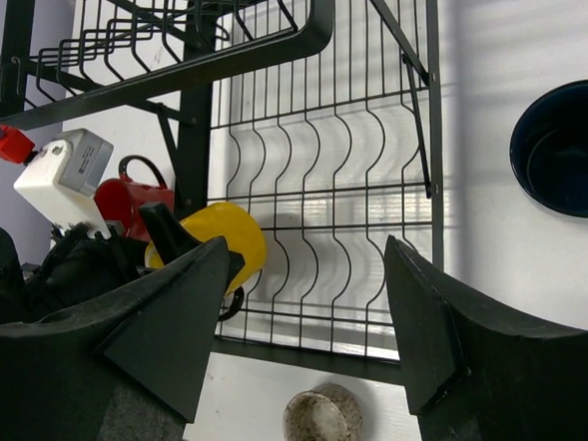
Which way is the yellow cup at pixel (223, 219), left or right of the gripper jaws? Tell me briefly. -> Should be left.
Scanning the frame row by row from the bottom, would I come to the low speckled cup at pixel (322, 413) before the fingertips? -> Yes.
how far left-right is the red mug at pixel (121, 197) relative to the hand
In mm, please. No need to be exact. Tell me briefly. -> 252 mm to the left.
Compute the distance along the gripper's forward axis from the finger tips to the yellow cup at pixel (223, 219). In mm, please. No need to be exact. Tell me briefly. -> 154 mm.
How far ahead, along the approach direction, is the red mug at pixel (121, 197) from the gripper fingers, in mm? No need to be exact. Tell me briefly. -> 243 mm ahead.
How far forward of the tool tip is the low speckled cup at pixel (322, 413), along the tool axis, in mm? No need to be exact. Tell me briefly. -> 5 mm along the approach axis.
